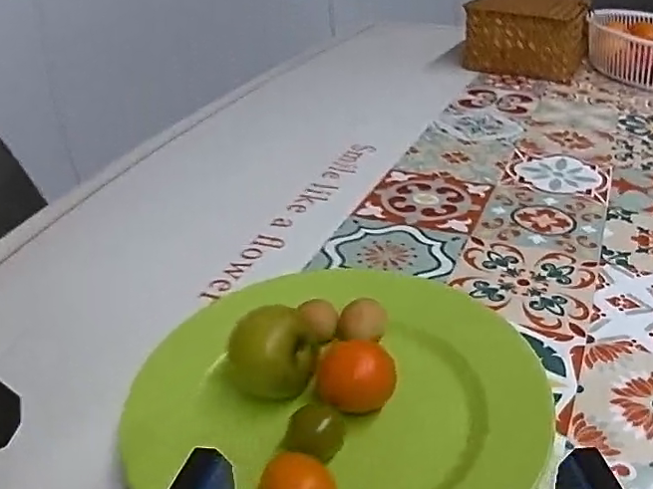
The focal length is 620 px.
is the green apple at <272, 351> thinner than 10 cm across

yes

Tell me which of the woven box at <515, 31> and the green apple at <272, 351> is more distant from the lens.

woven box

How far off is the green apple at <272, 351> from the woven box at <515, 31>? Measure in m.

0.654

